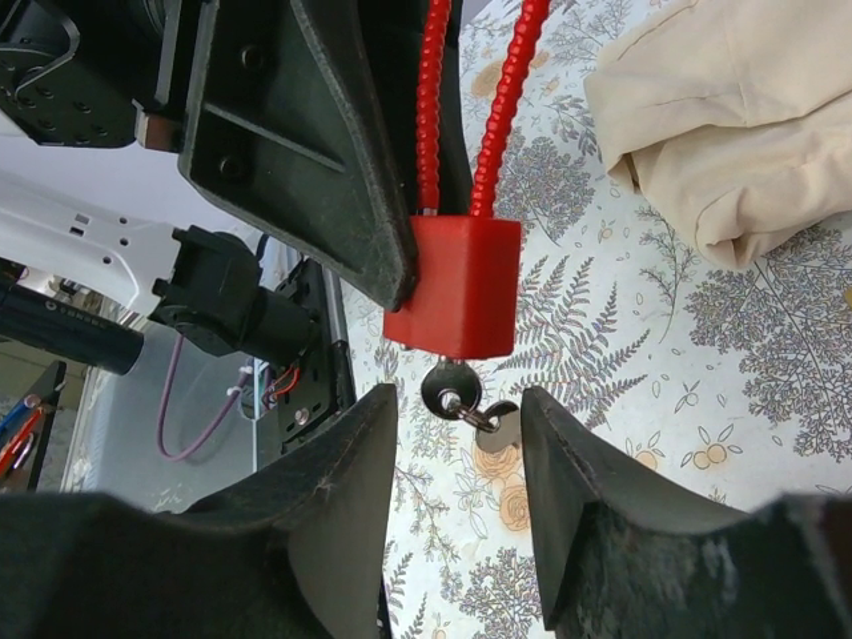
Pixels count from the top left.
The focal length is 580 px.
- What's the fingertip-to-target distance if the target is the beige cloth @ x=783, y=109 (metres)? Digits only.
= 0.254
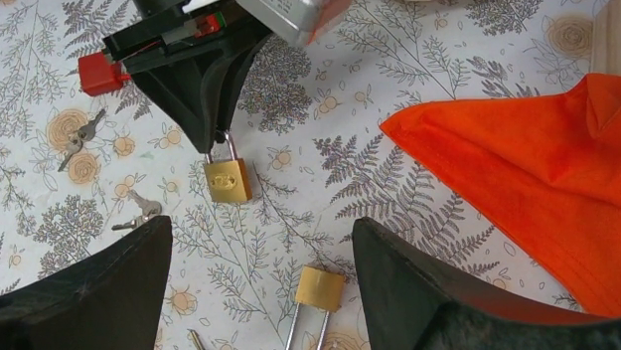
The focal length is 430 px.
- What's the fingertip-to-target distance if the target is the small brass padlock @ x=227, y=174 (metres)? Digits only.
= 0.168
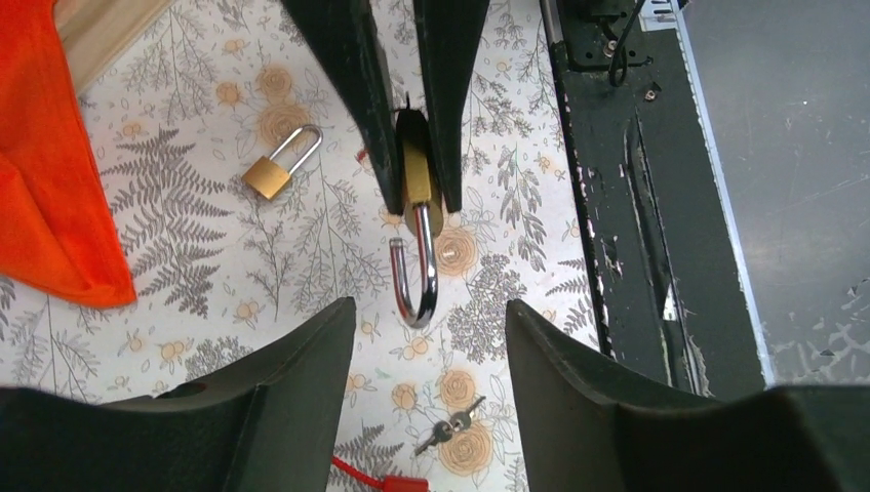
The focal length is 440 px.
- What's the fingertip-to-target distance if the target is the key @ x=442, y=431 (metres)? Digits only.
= 0.206
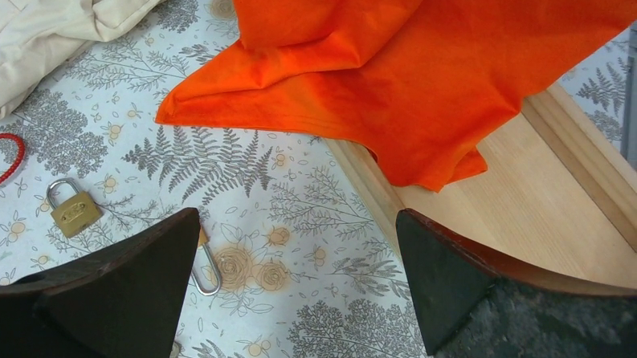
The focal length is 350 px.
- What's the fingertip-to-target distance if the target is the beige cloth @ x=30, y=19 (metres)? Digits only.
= 0.380
